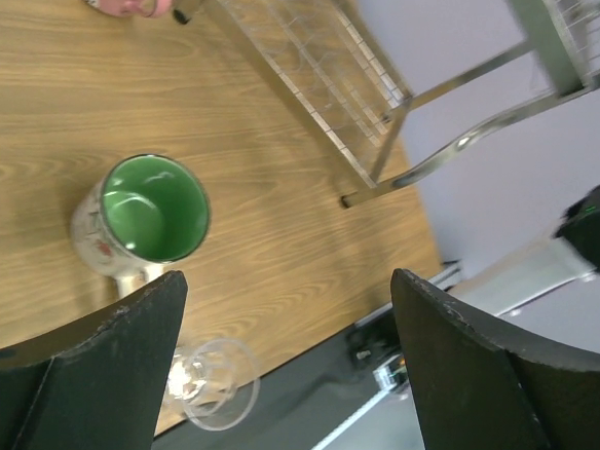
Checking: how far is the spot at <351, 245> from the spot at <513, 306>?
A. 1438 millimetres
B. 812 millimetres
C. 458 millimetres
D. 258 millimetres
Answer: D
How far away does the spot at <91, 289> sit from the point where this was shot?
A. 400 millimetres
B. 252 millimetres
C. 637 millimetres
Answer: A
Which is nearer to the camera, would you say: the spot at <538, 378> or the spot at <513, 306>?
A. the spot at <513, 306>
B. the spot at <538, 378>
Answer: B
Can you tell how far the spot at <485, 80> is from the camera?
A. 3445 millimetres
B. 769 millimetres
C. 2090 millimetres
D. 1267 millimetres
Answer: B
